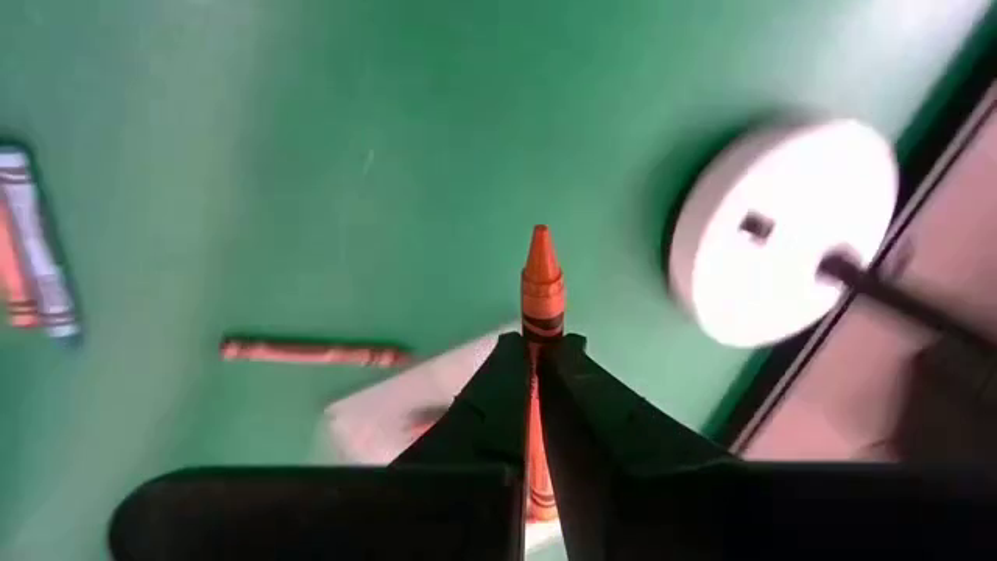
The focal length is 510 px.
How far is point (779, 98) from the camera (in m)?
0.258
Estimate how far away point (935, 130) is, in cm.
29.2
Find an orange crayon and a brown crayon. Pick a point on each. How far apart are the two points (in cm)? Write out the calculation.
Orange crayon: pixel (541, 271), depth ≈ 9.6 cm
Brown crayon: pixel (240, 349), depth ≈ 23.5 cm
Difference across the image ≈ 13.1 cm
Depth difference = 23.5 - 9.6 = 13.9 cm
Distance = sqrt(difference across the image^2 + depth difference^2) = sqrt(13.1^2 + 13.9^2) = 19.1 cm
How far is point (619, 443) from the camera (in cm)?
6.4
